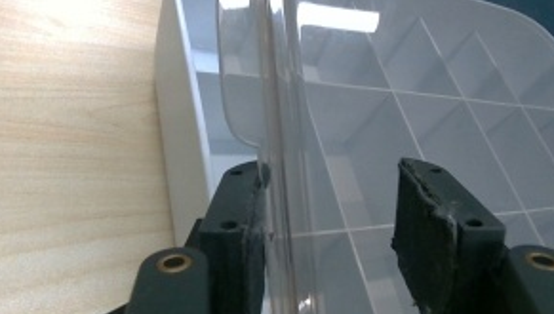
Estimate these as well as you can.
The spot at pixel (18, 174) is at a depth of 18.3 centimeters.
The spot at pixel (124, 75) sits 23.4 centimeters from the camera.
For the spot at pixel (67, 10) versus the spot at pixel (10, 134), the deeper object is the spot at pixel (67, 10).
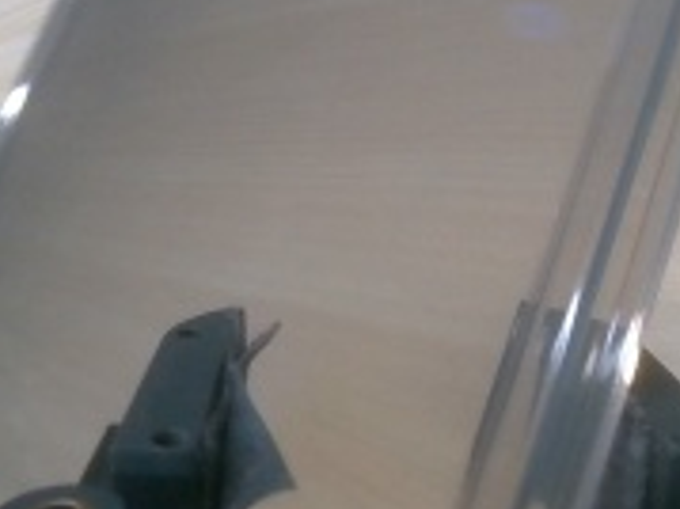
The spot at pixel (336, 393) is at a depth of 17.0 centimeters.
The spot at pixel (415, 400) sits 15.5 centimeters from the camera.
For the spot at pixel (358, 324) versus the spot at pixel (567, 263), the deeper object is the spot at pixel (358, 324).
